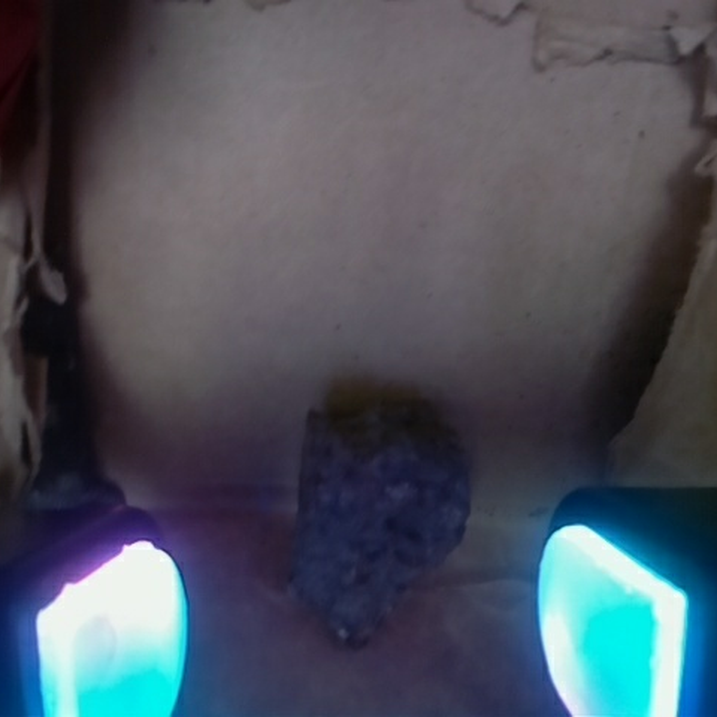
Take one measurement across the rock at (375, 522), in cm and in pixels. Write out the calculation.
Actual size ≈ 2.9 cm
Opposite edges: (298, 515), (463, 531)
Size in pixels = √((463 − 298)² + (531 − 515)²) = 166 px
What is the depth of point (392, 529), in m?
0.082
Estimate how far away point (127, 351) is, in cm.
9.6
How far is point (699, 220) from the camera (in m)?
0.082
